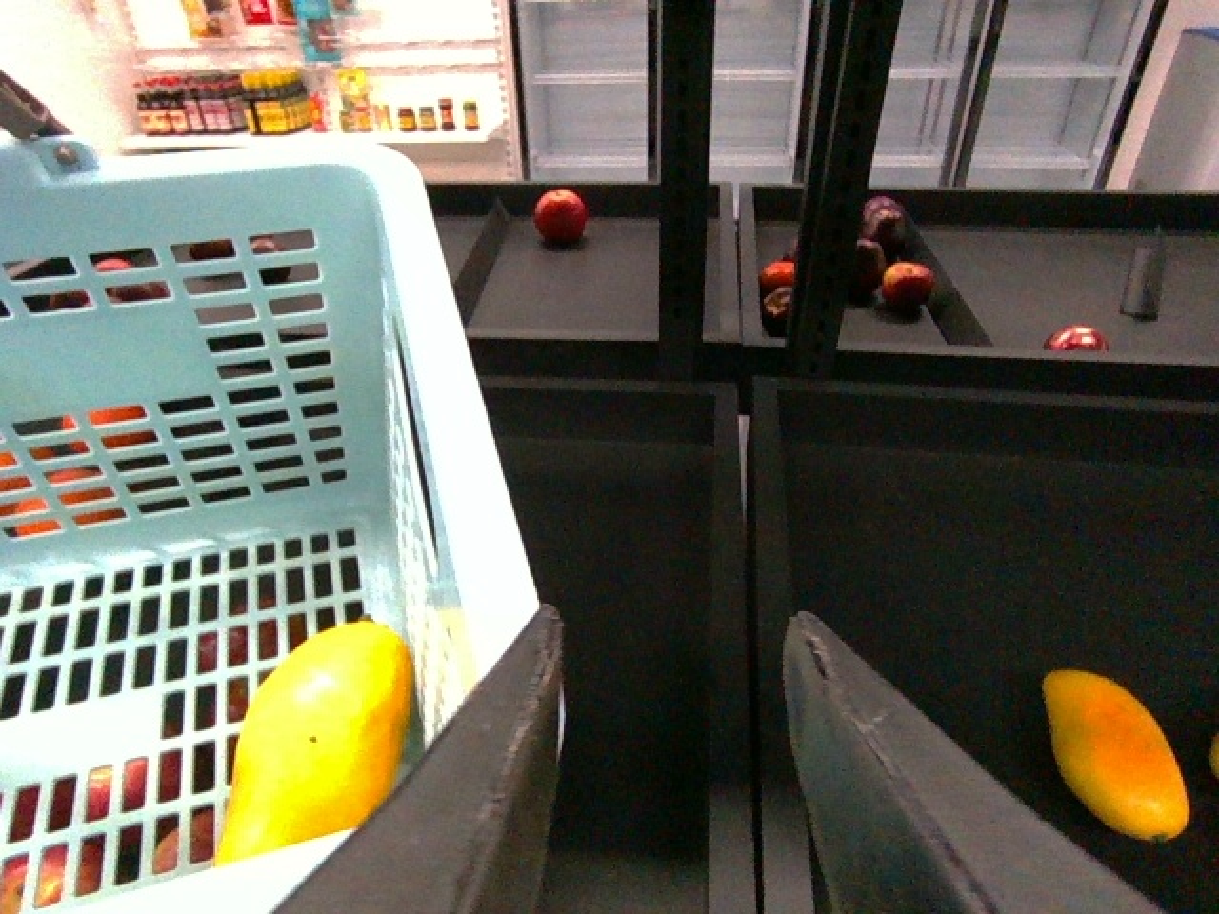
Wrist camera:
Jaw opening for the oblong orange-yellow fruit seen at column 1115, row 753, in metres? 0.071 metres
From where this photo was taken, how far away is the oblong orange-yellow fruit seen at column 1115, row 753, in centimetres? 48.3 centimetres
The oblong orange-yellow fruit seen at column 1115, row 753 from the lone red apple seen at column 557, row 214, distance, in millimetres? 1232 millimetres
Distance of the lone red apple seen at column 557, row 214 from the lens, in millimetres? 1432 millimetres
